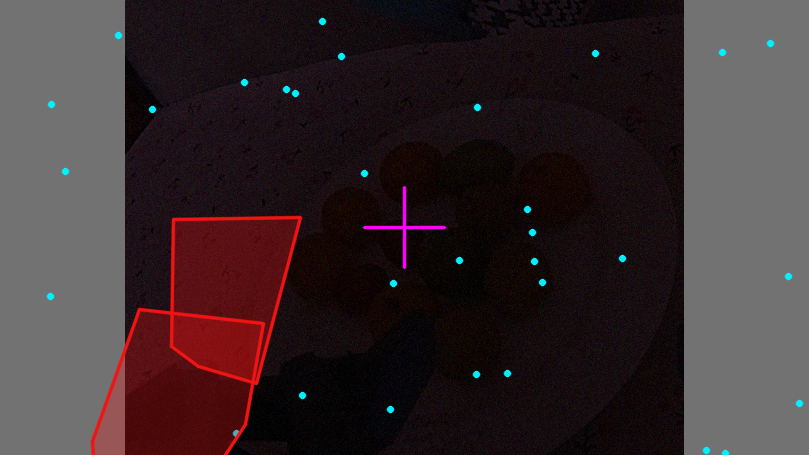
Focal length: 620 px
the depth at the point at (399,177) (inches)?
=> The estimated depth of the point at (399,177) from the camera is 12.2 inches.
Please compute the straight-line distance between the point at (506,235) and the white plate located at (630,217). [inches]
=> The point at (506,235) and the white plate located at (630,217) are 2.1 inches apart.
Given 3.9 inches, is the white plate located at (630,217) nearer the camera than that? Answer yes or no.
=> No
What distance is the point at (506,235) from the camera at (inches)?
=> Looking through the camera, the point at (506,235) is about 10.7 inches away.
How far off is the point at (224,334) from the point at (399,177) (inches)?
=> The distance from the point at (399,177) to the point at (224,334) is 5.2 inches.
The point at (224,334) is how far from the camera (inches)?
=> The range from the camera to the point at (224,334) is 13.3 inches.
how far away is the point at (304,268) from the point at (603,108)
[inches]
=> The Euclidean distance from the point at (603,108) to the point at (304,268) measures 6.7 inches.
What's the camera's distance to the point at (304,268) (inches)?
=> From where the picture was taken, the point at (304,268) is about 11.7 inches away.
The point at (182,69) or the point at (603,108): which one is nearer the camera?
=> Comparing the point at (182,69) with the point at (603,108), the nearer to the camera is the point at (603,108).
